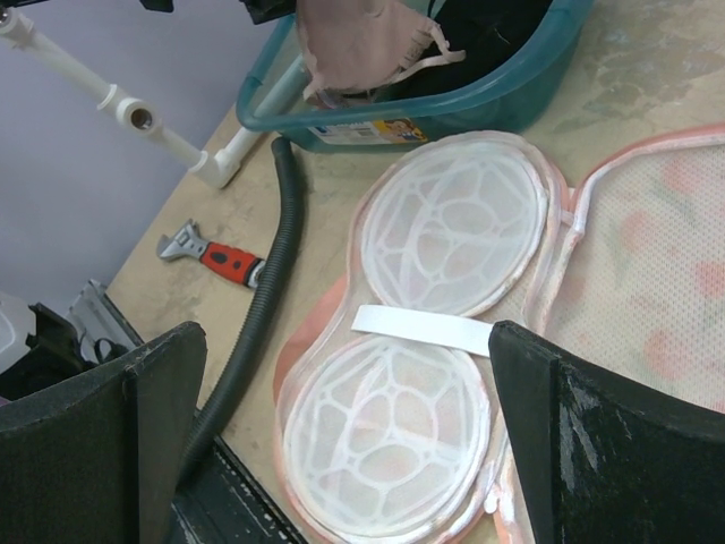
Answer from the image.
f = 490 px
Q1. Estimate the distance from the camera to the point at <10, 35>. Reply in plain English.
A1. By my estimate, the point at <10, 35> is 44 cm from the camera.

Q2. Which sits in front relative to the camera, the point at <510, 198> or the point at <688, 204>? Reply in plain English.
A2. Depth-wise, of the point at <510, 198> and the point at <688, 204>, the nearer is the point at <688, 204>.

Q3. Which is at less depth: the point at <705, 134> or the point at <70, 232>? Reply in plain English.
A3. In this photo, of the point at <705, 134> and the point at <70, 232>, the one closer to the camera is the point at <705, 134>.

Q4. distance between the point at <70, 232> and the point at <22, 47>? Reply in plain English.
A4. The estimated distance from the point at <22, 47> to the point at <70, 232> is 31 cm.

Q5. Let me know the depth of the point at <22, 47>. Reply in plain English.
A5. Along the camera's viewing axis, the point at <22, 47> is 46 cm out.

